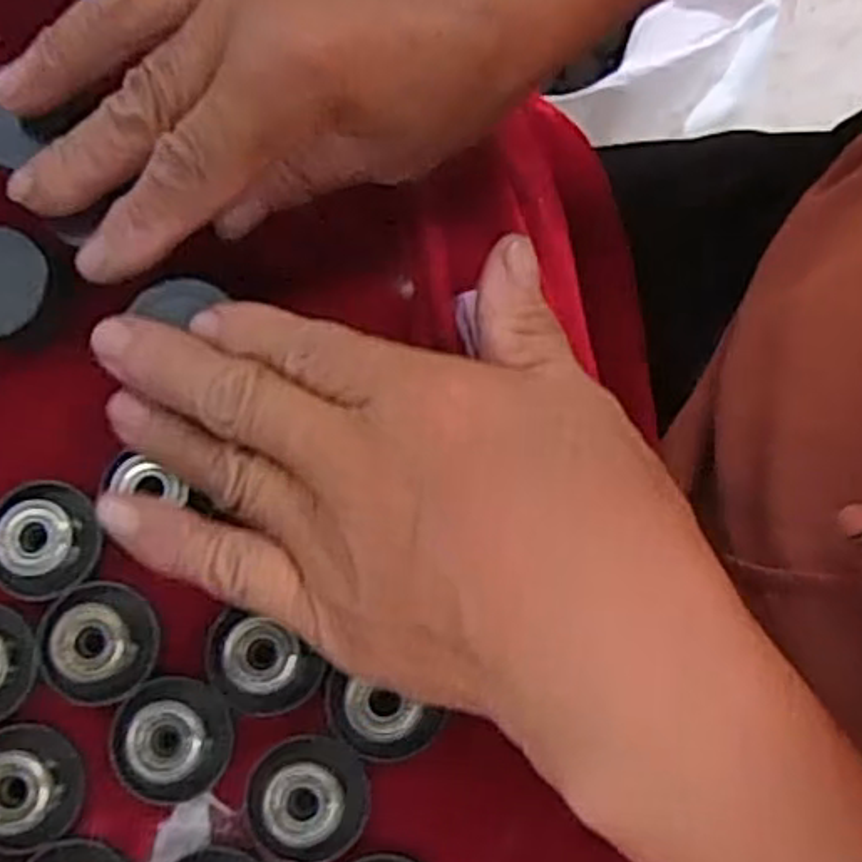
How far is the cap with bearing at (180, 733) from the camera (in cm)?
25.7
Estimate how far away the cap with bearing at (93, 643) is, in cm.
26.0
